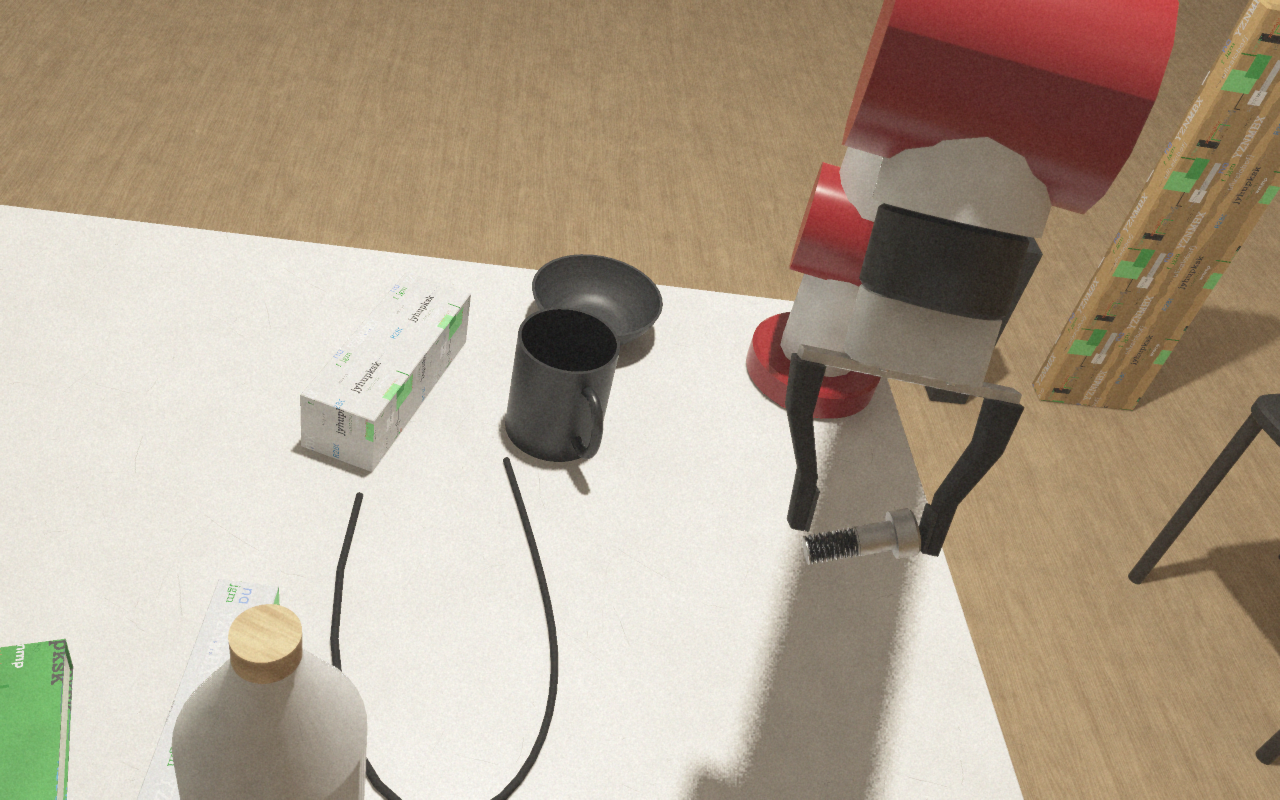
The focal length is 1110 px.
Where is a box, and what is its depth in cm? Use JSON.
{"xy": [384, 371], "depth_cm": 96.7}
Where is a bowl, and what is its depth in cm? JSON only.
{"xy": [600, 292], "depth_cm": 119.6}
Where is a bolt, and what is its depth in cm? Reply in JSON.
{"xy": [867, 539], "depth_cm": 56.6}
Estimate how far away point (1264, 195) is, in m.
2.136
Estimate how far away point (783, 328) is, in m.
1.170
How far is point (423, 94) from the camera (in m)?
2.981
